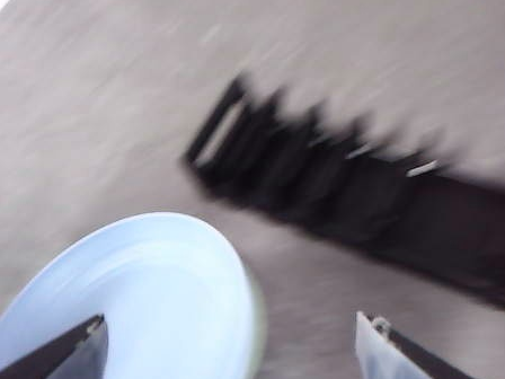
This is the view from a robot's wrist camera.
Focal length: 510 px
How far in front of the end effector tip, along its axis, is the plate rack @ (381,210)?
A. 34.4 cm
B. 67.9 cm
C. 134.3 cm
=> A. 34.4 cm
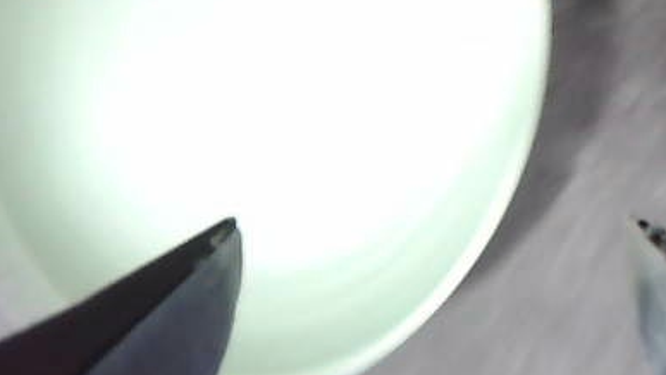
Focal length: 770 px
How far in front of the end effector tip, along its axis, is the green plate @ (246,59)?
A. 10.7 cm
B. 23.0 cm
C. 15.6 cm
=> A. 10.7 cm
